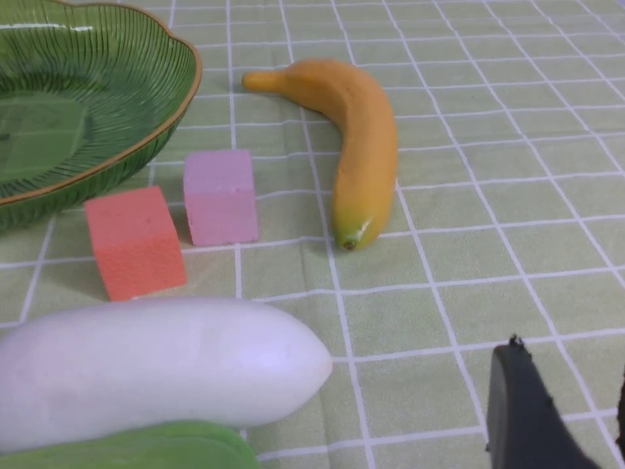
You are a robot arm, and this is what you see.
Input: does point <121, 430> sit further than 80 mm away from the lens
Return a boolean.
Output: true
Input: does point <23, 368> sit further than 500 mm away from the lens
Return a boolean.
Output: false
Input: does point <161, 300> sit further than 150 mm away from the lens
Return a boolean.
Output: true
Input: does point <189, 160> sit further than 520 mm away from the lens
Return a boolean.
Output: false
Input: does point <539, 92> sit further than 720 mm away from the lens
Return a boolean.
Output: false
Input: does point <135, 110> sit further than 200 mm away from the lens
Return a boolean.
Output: true
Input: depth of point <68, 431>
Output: 198 mm
